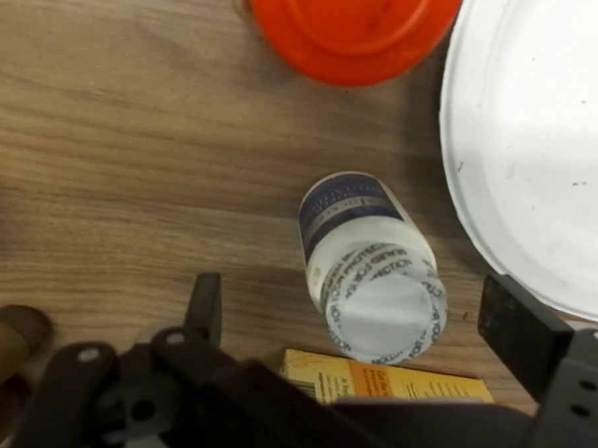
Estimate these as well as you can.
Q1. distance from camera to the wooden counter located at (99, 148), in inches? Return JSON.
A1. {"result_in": 8}

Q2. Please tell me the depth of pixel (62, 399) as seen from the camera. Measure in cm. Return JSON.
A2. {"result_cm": 9}

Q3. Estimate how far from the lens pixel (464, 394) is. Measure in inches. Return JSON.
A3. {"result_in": 10}

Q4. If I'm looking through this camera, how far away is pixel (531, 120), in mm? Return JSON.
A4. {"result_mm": 218}

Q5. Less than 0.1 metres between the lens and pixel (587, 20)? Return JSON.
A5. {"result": false}

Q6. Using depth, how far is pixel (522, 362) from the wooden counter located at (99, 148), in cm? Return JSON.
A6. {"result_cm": 18}

